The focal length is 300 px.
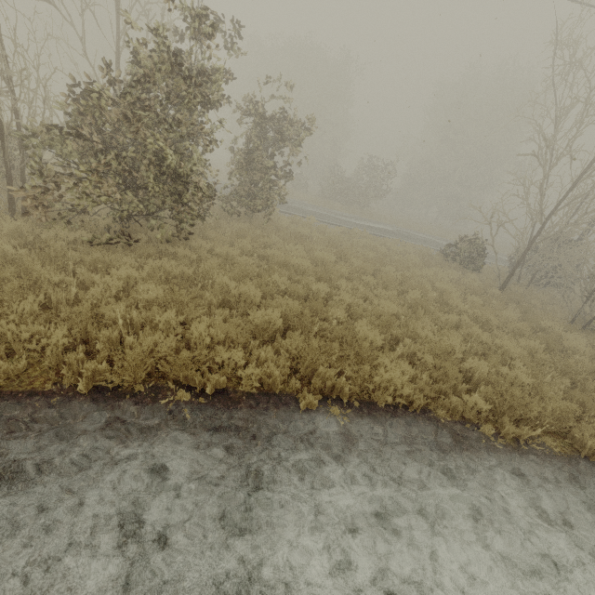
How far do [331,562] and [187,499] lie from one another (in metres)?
1.60

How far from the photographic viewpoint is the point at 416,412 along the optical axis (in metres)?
5.11

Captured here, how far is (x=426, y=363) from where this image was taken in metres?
6.09

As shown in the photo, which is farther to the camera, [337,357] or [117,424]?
[337,357]

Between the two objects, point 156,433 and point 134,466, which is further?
point 156,433

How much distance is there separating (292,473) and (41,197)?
7563 millimetres

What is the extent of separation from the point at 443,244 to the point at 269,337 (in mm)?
21645

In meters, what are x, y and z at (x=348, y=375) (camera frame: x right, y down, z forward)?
(0.81, 1.24, 4.73)

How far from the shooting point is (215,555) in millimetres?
2809

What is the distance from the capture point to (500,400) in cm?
536

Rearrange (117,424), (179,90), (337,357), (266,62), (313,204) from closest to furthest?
(117,424), (337,357), (179,90), (313,204), (266,62)

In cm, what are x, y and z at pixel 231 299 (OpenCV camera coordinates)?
(-140, 5, 636)

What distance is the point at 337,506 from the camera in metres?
3.48

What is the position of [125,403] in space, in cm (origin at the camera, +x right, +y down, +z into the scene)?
(-223, 136, 385)

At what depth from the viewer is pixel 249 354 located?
5348mm

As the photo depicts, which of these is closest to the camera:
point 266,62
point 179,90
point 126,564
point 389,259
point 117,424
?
point 126,564

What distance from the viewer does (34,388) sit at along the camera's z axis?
368 cm

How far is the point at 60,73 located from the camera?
29.7 metres

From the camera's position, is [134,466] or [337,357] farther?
[337,357]

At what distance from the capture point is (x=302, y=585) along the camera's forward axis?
2789mm

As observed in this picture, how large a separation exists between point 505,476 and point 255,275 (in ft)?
21.4

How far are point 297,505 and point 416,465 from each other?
1887mm

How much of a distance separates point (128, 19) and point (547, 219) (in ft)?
49.0
